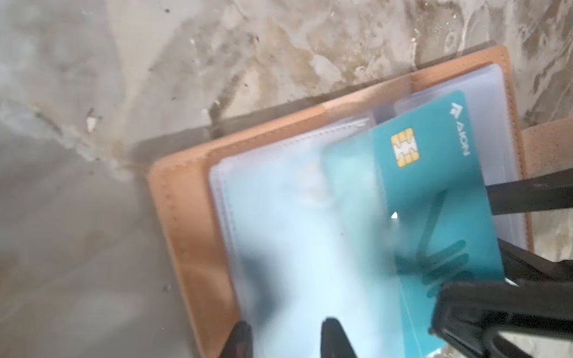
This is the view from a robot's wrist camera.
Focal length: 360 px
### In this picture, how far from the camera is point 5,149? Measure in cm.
About 8.6 cm from the camera.

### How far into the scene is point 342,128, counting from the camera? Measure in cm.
12.1 cm or so.

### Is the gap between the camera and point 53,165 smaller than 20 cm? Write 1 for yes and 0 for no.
1

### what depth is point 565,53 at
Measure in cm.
About 19.0 cm from the camera.

